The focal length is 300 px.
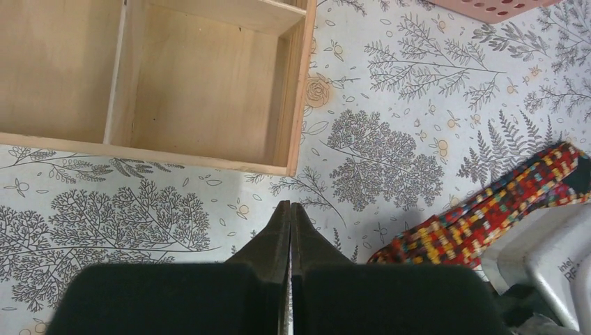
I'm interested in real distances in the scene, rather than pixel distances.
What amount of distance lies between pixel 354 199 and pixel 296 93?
0.115 metres

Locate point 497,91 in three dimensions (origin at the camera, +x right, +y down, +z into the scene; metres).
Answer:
(0.213, -0.084, 0.314)

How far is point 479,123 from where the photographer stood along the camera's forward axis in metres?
0.308

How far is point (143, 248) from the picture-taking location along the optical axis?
219mm

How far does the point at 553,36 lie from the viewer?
0.335 m

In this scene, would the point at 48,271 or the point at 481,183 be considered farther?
the point at 481,183

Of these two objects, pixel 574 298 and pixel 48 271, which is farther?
pixel 48 271

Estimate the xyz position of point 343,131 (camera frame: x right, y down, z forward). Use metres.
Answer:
(0.041, -0.034, 0.263)

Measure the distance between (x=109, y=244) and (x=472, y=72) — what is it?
36.1 cm

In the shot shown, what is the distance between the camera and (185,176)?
22.6cm

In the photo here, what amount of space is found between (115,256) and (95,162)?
0.224ft

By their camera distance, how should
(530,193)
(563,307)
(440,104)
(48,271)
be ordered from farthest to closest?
(530,193)
(440,104)
(48,271)
(563,307)

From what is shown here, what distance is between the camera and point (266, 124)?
24.0 cm

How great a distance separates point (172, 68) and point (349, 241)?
7.94 inches

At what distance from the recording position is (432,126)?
0.955ft

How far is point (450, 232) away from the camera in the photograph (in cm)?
28.9

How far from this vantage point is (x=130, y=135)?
0.688 ft

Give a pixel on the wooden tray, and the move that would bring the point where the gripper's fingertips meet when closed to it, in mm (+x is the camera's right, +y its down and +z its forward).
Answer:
[297, 98], offset (3, -67, 51)
